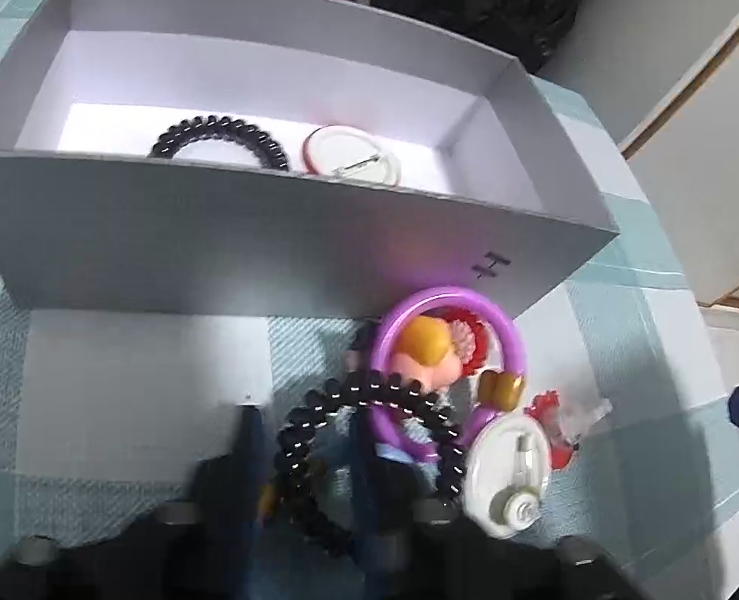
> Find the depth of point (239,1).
~136 mm
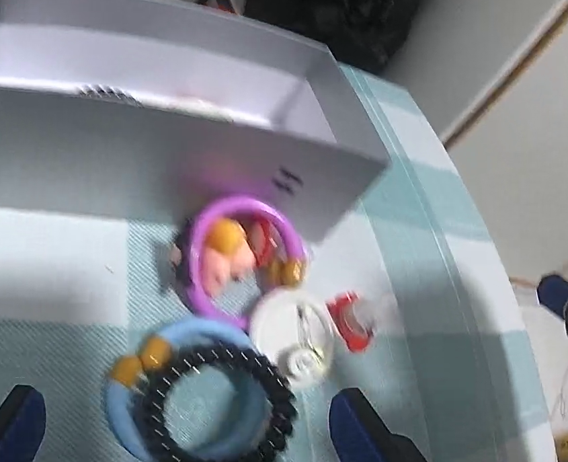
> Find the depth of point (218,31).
~203 mm
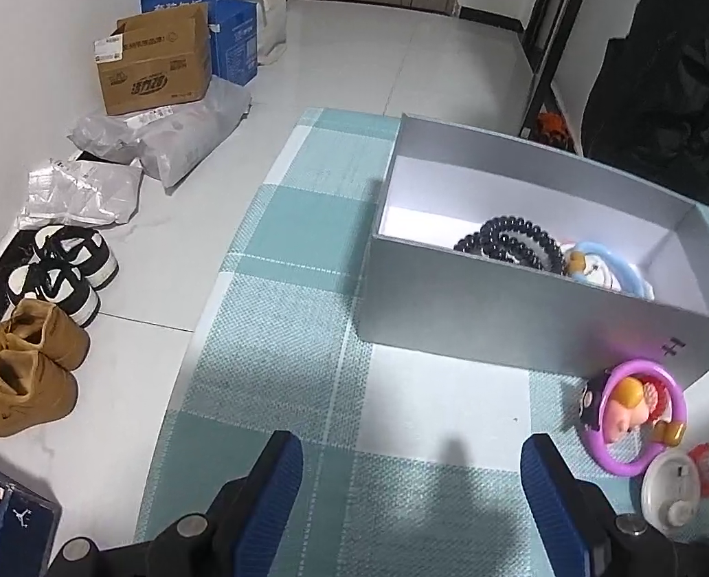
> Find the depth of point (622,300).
~135 mm
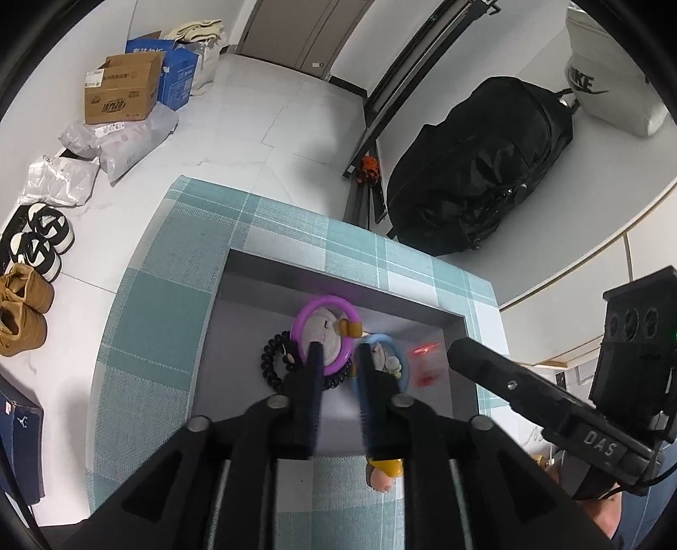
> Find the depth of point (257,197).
~233 mm
